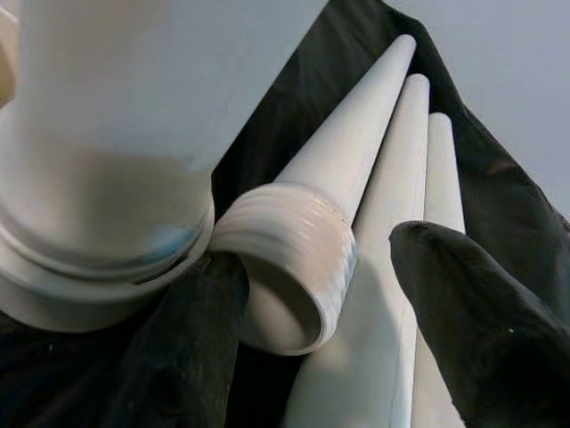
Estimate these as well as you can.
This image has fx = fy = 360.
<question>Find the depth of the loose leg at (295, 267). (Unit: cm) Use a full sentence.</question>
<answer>The depth of the loose leg at (295, 267) is 9.4 cm.</answer>
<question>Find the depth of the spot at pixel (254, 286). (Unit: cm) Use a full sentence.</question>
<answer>The depth of the spot at pixel (254, 286) is 10.0 cm.</answer>
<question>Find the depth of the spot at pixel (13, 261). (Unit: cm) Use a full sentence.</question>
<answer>The depth of the spot at pixel (13, 261) is 7.0 cm.</answer>
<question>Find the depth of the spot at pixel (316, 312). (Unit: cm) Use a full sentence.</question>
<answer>The depth of the spot at pixel (316, 312) is 9.7 cm.</answer>
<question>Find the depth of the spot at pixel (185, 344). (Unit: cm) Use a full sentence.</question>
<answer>The depth of the spot at pixel (185, 344) is 6.2 cm.</answer>
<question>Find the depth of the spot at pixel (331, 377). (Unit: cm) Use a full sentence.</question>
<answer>The depth of the spot at pixel (331, 377) is 10.0 cm.</answer>
